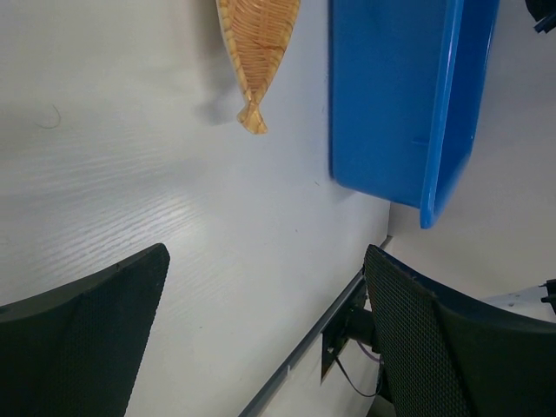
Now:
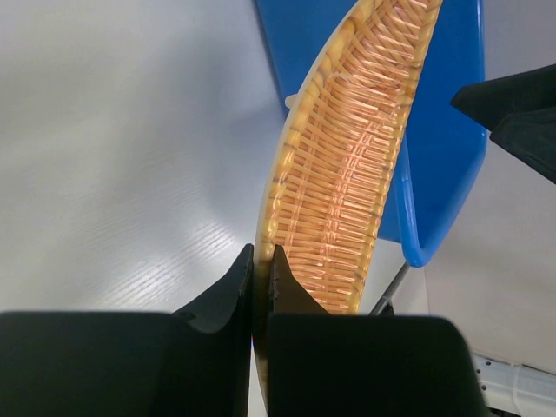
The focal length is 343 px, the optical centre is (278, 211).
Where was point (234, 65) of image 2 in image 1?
[307, 15]
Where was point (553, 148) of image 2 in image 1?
out of view
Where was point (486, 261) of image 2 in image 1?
[450, 254]
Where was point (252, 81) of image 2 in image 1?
[315, 35]
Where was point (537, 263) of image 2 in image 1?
[492, 260]
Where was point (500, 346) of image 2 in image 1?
hidden
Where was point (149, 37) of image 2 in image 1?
out of view
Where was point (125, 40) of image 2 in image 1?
out of view
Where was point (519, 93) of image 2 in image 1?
moved
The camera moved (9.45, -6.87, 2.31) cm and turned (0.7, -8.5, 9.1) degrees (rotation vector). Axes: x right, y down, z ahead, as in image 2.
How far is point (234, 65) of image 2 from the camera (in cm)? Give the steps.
In image 1: (307, 15)
Lens distortion: small
Corrected for the turn = (307, 15) rotated by (-0.7, 8.5, -9.1) degrees = (327, 11)
Disparity in x = 327 - 234 = 93 px
Pixels from centre = 327 - 278 = 49 px
Depth = (focal length * move right - pixels from centre * move ahead) / disparity = (343 * 9.45 - 49 * 2.31) / 93 = (3241.35 - 113.19) / 93 = 3128.16 / 93 = 33.6 cm
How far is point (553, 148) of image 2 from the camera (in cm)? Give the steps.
In image 1: out of view, so can't triangulate
Depth: about 16.4 cm
